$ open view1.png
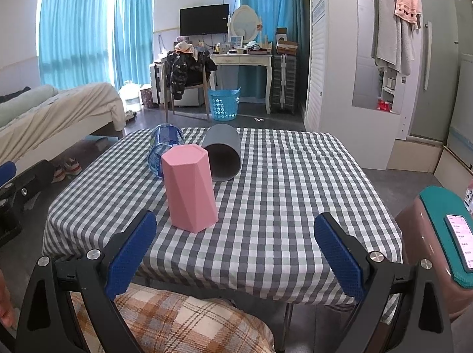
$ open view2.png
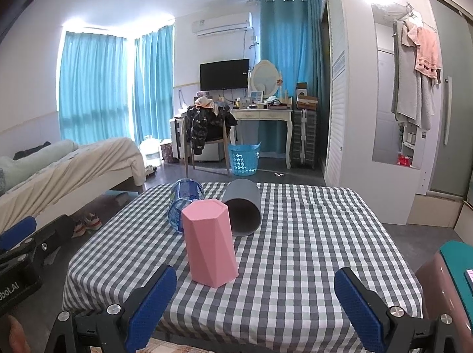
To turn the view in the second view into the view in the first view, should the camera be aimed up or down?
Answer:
down
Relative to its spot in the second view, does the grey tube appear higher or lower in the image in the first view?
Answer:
higher
